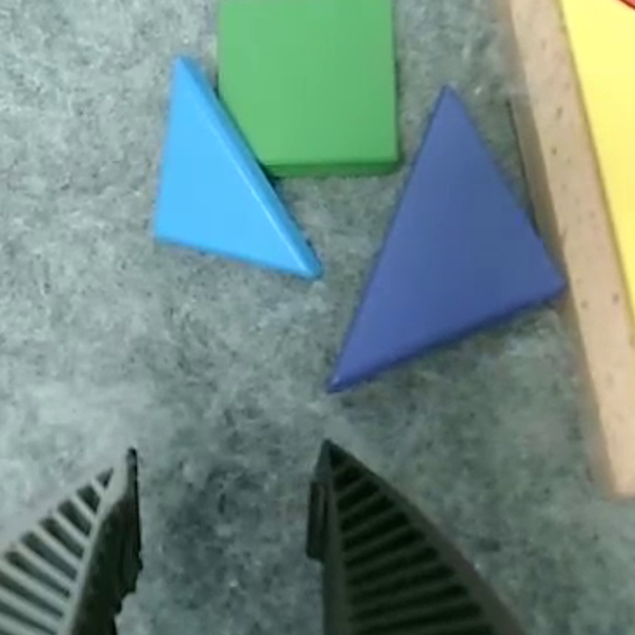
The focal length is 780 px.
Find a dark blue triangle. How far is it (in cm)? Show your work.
Position in the image: (448, 248)
Edge pixels: (386, 238), (551, 301)
Size in the image = sqrt((551 - 386)^2 + (301 - 238)^2) = 177 px
True size: about 3.3 cm
Depth = focal length * true size / size in the image = 780 * 3.3 / 177 = 14.5 cm
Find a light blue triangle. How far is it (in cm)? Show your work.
Position in the image: (221, 189)
Edge pixels: (152, 224), (256, 161)
Size in the image = sqrt((256 - 152)^2 + (224 - 161)^2) = 122 px
True size: about 2.4 cm
Depth = focal length * true size / size in the image = 780 * 2.4 / 122 = 15.3 cm
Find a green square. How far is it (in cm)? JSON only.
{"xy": [309, 80], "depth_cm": 15.8}
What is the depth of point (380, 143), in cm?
15.6
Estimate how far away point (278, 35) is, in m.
0.159
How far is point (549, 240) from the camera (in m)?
0.153
